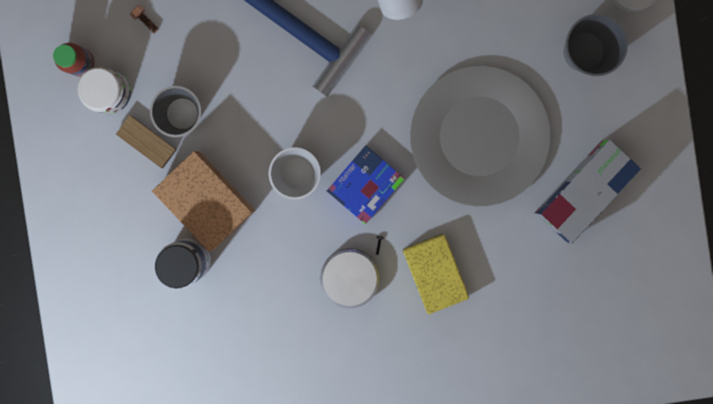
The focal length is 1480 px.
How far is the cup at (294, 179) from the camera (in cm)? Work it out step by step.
Real size: about 7.2 cm
Edges: (294, 147), (294, 199)
Apparent size = 199 - 147 = 52 px
Distance = focal length * real size / apparent size = 1480 * 7.2 / 52 = 204.9 cm
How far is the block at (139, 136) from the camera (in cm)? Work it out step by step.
Real size: about 8.2 cm
Edges: (123, 124), (169, 158)
Apparent size = sqrt((169 - 123)^2 + (158 - 124)^2) = 57 px
Distance = focal length * real size / apparent size = 1480 * 8.2 / 57 = 212.9 cm
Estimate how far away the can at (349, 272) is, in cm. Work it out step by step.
Real size: about 8.4 cm
Edges: (349, 248), (349, 307)
Apparent size = 307 - 248 = 59 px
Distance = focal length * real size / apparent size = 1480 * 8.4 / 59 = 210.7 cm
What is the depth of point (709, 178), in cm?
282.1
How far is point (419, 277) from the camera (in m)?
2.108
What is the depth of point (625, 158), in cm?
206.8
